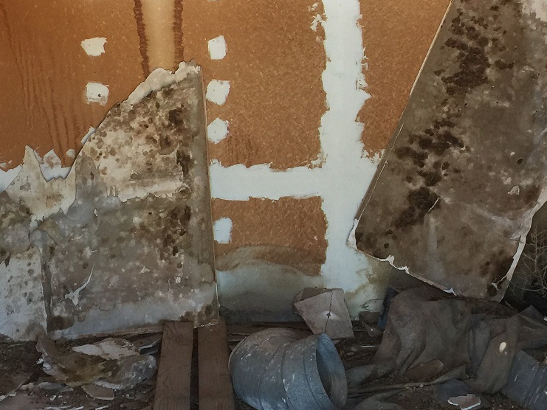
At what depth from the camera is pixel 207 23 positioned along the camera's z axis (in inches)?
175

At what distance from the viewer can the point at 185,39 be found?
4.46 metres

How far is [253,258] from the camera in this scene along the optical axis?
471 cm

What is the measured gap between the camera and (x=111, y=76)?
4.46 metres

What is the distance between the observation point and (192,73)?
4.49 meters

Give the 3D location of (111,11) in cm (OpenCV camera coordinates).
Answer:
(-87, -104, 442)

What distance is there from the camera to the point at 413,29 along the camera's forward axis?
174 inches

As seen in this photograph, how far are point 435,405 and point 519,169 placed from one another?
143 centimetres

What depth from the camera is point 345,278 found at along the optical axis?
4715 mm

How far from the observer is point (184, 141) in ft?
14.8

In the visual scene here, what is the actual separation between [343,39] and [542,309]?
1888 millimetres

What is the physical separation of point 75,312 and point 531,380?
2.42 m

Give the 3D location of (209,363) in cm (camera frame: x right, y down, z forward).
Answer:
(-30, 75, 408)

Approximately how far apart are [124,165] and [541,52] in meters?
2.34

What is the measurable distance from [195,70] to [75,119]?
0.69 metres

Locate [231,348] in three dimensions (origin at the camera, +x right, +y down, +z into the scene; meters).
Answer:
(-0.21, 0.73, 4.34)

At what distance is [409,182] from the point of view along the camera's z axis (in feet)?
14.7

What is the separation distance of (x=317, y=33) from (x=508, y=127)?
3.86 feet
